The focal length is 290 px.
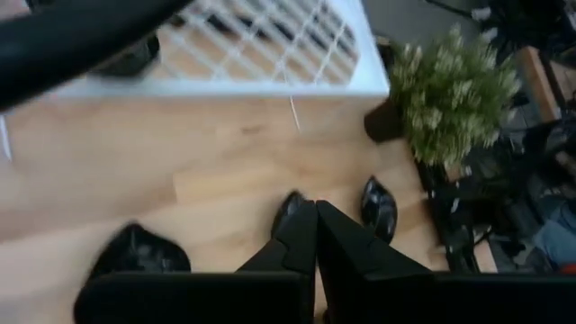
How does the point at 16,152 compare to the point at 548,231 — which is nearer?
the point at 16,152

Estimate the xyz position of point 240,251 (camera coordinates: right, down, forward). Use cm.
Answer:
(-5.8, 10.2, 34.4)

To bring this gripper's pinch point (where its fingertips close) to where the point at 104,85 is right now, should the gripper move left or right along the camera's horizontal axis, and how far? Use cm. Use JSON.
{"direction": "left", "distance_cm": 11.5}

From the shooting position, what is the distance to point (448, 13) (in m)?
3.289

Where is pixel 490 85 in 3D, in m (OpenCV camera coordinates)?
(0.261, -0.105, 0.377)

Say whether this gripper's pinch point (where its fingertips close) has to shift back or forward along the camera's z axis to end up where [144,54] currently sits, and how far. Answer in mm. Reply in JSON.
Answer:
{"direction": "forward", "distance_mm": 57}

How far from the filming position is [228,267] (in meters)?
0.331

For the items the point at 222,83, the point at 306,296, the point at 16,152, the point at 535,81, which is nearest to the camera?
the point at 306,296

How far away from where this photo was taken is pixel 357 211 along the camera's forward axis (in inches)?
18.45

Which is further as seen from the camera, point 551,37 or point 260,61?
point 551,37

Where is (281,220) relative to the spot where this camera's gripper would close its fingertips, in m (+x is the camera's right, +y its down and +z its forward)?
(-0.021, 0.049, 0.252)

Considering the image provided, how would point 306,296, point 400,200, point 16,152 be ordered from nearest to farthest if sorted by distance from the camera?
point 306,296, point 16,152, point 400,200

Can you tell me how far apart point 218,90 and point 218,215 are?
0.176m

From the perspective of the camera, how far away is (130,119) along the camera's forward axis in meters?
0.316

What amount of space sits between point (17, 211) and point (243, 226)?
21.0 cm

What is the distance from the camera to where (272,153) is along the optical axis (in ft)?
1.335

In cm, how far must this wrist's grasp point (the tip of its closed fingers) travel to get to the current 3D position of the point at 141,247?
22.1

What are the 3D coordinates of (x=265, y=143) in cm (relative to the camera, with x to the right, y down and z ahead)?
(-3.3, -3.0, 40.5)

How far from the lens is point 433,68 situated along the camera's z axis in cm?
38.9

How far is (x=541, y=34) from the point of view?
304.4cm

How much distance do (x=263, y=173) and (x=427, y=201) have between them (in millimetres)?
373

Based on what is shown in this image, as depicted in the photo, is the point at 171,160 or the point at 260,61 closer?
the point at 171,160

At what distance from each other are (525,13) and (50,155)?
4.421 metres

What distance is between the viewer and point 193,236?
320 millimetres

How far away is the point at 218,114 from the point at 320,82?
6.19 inches

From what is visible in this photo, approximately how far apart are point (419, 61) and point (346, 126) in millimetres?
153

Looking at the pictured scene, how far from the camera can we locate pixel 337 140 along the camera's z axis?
19.10 inches
